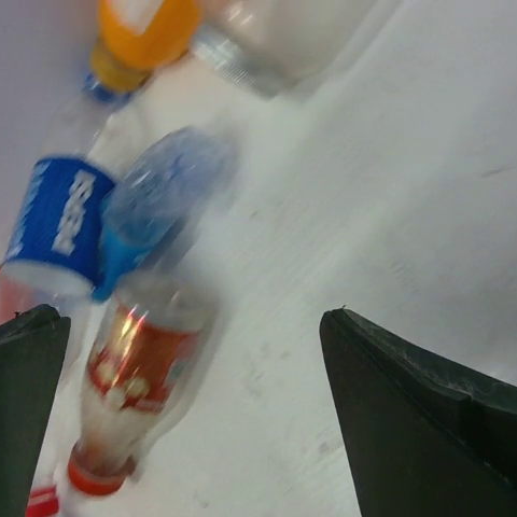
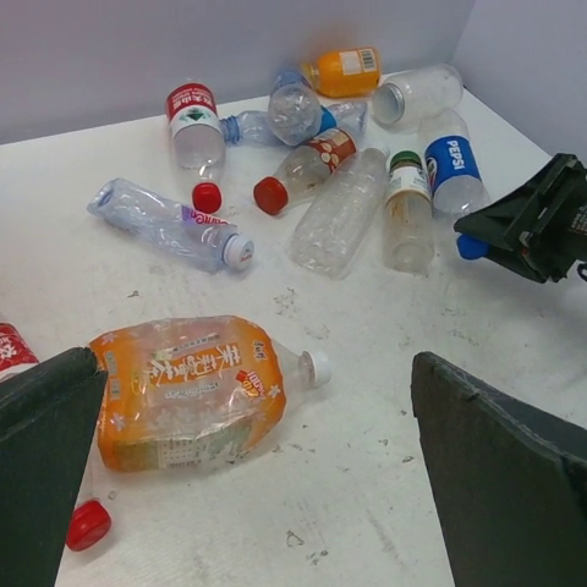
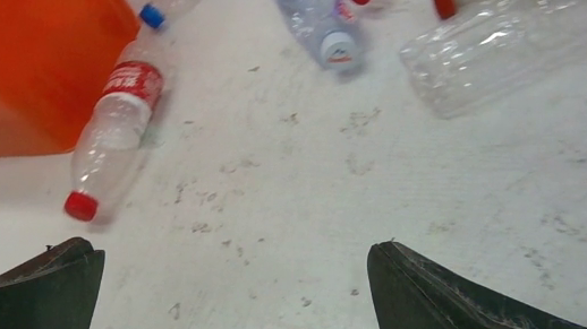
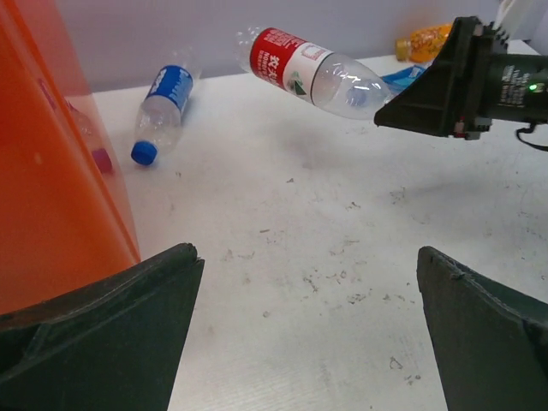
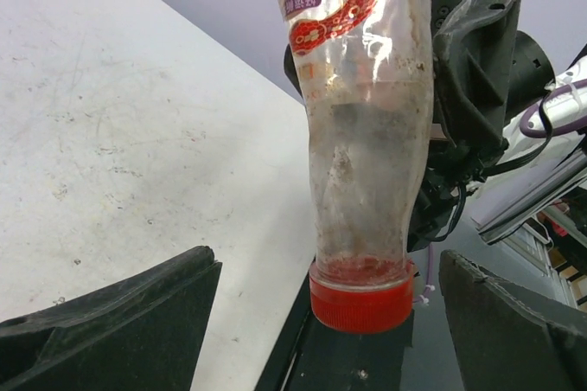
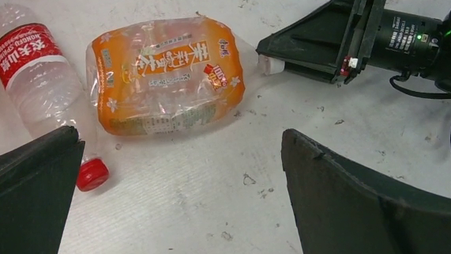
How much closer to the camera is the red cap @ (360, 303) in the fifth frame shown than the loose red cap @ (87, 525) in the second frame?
8.9 in.

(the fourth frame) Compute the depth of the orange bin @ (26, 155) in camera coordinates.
8.6 in.

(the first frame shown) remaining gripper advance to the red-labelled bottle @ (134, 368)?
1.4 in.

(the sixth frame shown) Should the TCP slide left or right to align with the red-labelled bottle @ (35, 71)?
Left.

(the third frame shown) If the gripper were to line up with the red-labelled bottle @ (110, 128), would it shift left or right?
Left.

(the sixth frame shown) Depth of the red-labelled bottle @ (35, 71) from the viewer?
13.7 in.

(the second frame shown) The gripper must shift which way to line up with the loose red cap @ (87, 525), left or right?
Left.

